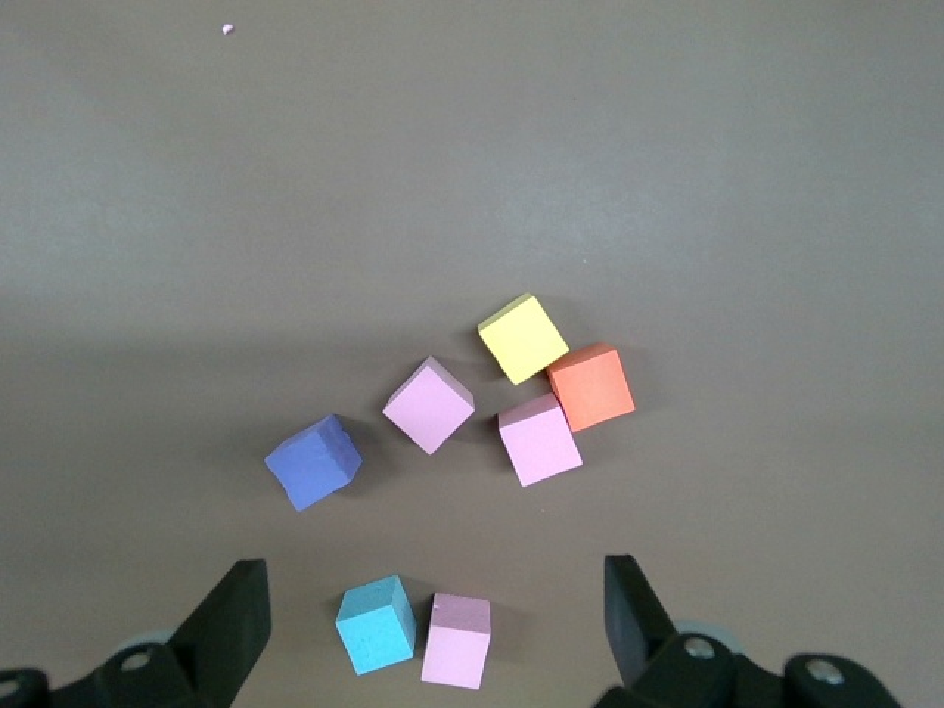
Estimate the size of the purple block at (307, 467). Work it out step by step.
Actual size: about 7.8 cm
Opposite edges: (280, 483), (352, 441)
Size in pixels = sqrt((352 - 280)^2 + (483 - 441)^2) = 83 px
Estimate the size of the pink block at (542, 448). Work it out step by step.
Actual size: about 7.1 cm
Opposite edges: (524, 404), (553, 475)
Size in pixels = sqrt((553 - 524)^2 + (475 - 404)^2) = 77 px
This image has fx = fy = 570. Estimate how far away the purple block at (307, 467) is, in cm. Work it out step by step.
Depth = focal length * actual size / size in pixels = 570 * 7.8 / 83 = 53.6 cm
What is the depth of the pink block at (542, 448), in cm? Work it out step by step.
Depth = focal length * actual size / size in pixels = 570 * 7.1 / 77 = 52.6 cm
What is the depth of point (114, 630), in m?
0.613
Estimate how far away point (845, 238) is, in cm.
54.7
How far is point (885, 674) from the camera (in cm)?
61.9
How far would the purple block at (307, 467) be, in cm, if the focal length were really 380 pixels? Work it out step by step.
Depth = focal length * actual size / size in pixels = 380 * 7.8 / 83 = 35.7 cm
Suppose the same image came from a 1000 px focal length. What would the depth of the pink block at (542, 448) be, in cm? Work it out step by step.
Depth = focal length * actual size / size in pixels = 1000 * 7.1 / 77 = 92.2 cm
